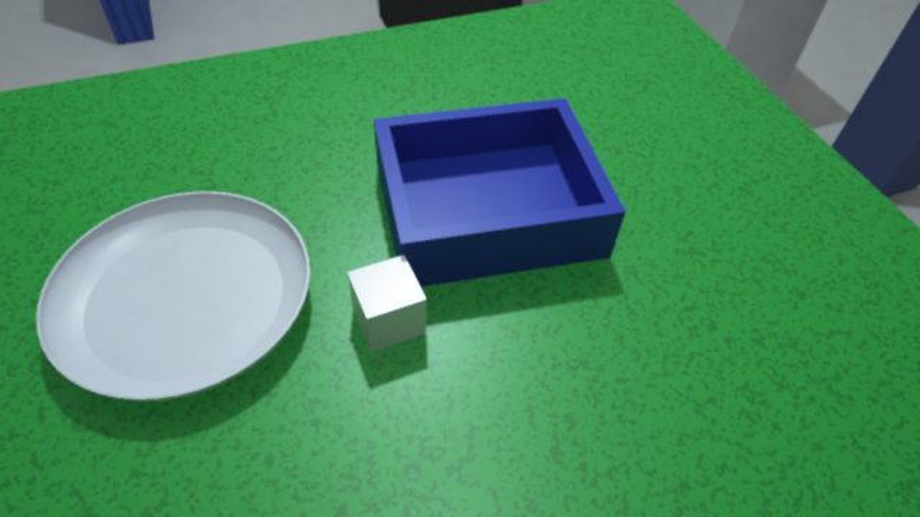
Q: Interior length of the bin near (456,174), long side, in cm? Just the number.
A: 10.9
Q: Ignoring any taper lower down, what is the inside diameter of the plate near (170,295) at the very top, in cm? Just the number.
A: 13.5
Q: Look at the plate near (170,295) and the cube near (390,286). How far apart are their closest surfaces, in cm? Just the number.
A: 2.2
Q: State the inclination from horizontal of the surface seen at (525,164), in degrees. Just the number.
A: 0
